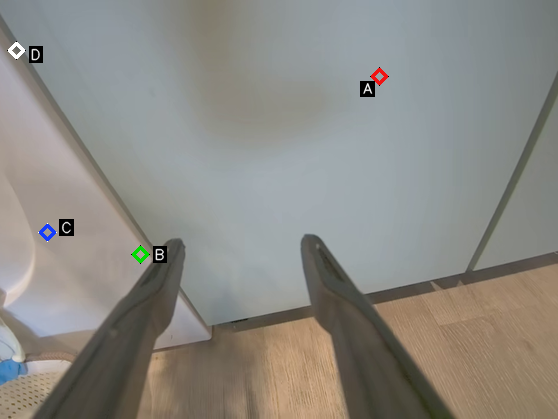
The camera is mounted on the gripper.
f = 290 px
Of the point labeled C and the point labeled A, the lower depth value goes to the point labeled A.
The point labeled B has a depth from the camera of 322 mm.
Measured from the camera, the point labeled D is 169 mm away.
